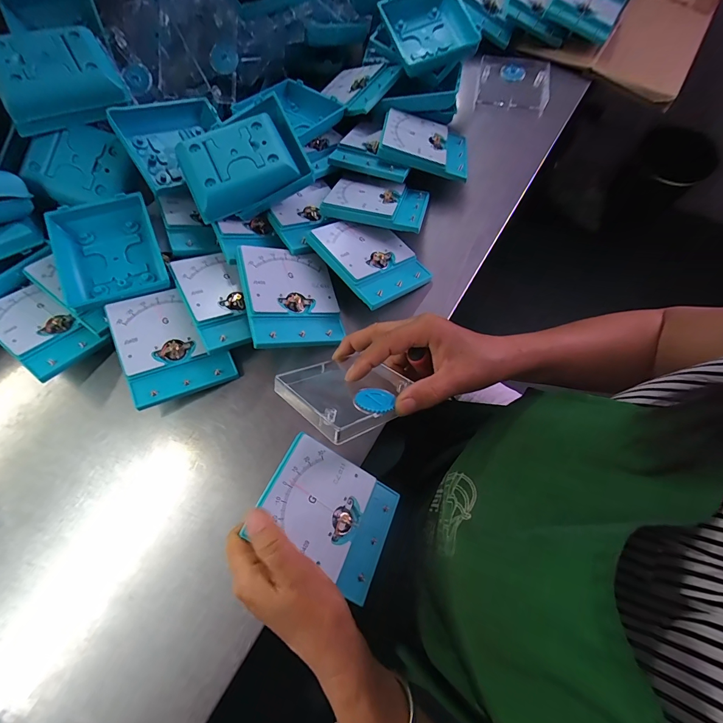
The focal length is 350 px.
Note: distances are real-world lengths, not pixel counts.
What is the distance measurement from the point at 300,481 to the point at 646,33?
873 millimetres

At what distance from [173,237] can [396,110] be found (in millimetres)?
324

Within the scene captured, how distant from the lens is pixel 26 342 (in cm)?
33.8

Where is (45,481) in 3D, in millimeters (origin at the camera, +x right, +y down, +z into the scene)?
(-303, 114, 323)

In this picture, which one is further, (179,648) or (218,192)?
(218,192)

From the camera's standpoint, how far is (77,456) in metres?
0.33

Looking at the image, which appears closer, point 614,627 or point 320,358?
point 614,627

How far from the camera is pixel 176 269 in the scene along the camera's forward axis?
362 millimetres

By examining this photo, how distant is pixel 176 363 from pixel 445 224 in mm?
349

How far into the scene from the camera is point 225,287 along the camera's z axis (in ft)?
1.21

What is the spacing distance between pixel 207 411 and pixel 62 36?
1.378ft

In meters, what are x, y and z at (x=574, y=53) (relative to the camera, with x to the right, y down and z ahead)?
(0.317, -0.462, 0.554)

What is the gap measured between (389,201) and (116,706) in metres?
0.53

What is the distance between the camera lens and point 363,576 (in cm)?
28.6

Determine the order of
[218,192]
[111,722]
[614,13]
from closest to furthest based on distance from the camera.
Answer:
[111,722], [218,192], [614,13]

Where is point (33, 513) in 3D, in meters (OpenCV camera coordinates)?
(-0.304, 0.141, 0.312)

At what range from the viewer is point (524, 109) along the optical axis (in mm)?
518

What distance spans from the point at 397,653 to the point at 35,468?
444 millimetres

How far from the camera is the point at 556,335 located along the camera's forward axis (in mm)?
334

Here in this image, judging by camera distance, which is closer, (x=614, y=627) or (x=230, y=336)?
(x=614, y=627)

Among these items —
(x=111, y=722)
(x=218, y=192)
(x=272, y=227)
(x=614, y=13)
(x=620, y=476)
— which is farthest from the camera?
(x=614, y=13)

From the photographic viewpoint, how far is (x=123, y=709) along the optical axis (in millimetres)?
258

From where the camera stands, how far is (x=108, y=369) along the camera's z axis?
37.2 cm
